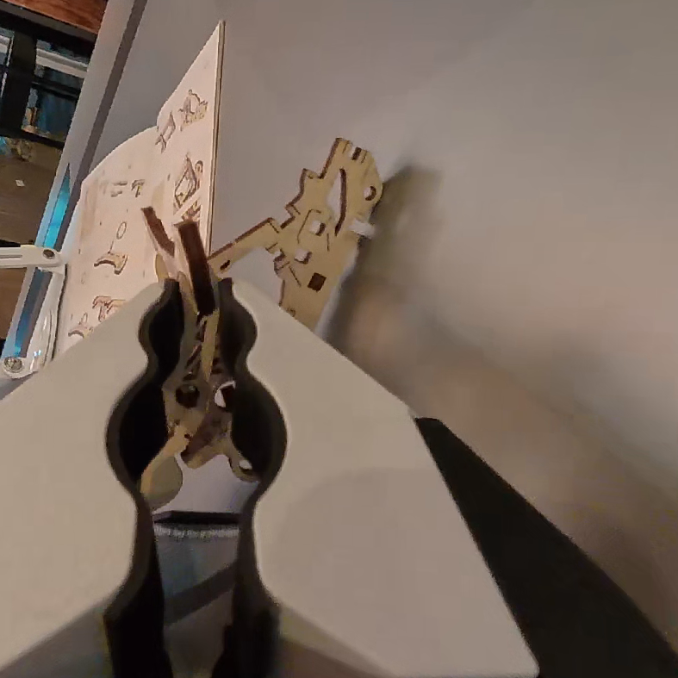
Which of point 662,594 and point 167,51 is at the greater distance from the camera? Point 167,51.
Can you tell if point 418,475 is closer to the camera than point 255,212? Yes.
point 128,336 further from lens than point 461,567 Yes.
